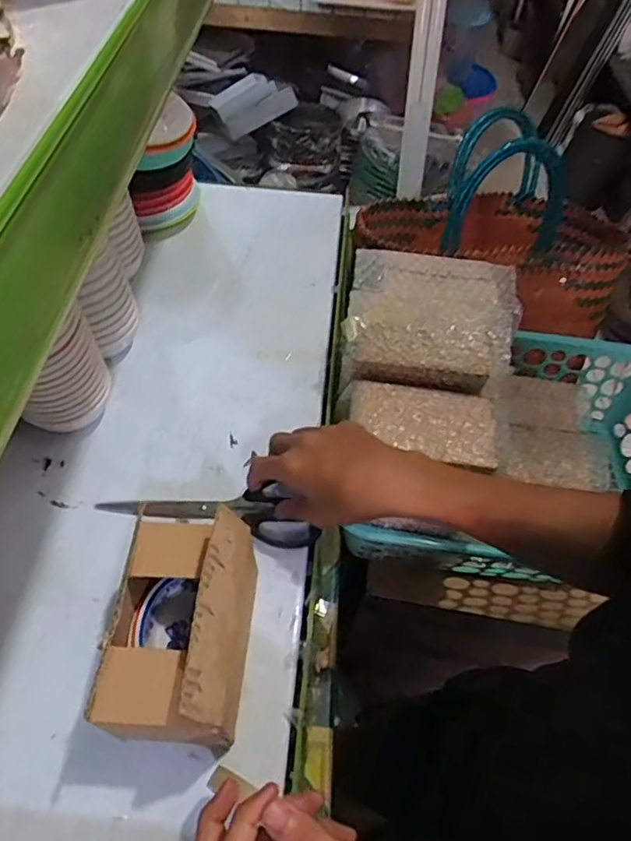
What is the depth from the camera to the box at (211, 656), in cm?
39.5
